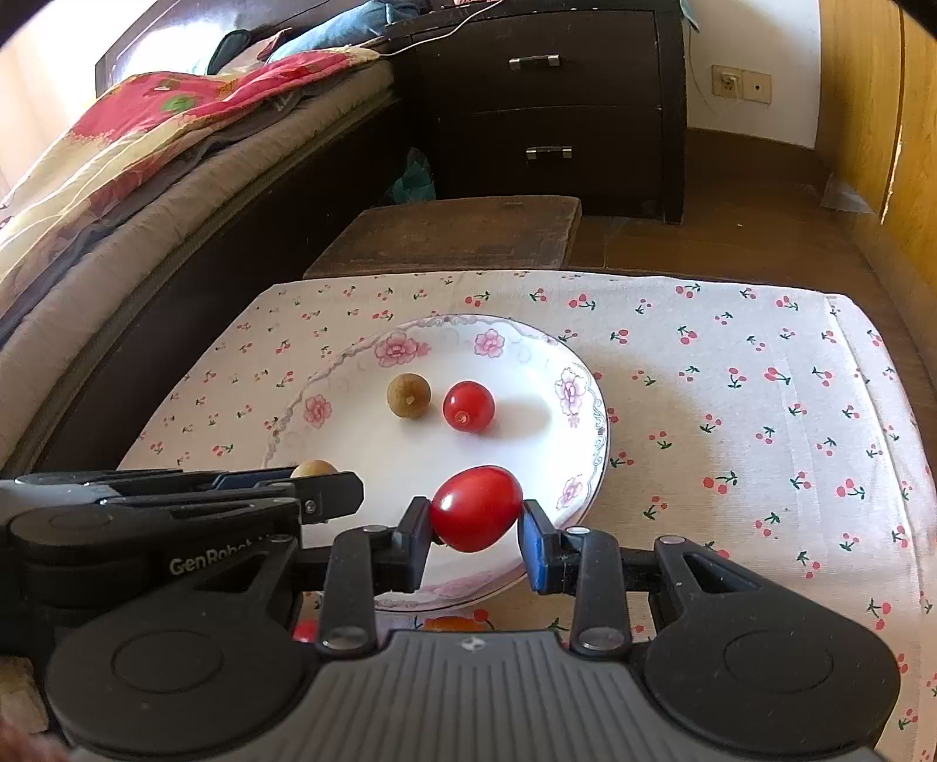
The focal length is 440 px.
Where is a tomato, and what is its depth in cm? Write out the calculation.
Position in the image: (476, 506)
Endpoints: (440, 538), (512, 474)
Apparent size = √((512 - 440)² + (538 - 474)²) = 96 px
Physical size ≈ 3.1 cm
Distance from the camera = focal length × physical size / apparent size = 440 × 3.1 / 96 = 14.2 cm
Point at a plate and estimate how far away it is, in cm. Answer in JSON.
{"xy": [548, 432], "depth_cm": 23.2}
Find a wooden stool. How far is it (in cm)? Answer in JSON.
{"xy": [489, 231], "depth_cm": 41.1}
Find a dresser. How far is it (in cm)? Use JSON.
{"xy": [544, 96], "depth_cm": 67.2}
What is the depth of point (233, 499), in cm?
11.8
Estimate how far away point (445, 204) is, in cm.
47.6
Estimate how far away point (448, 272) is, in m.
0.371
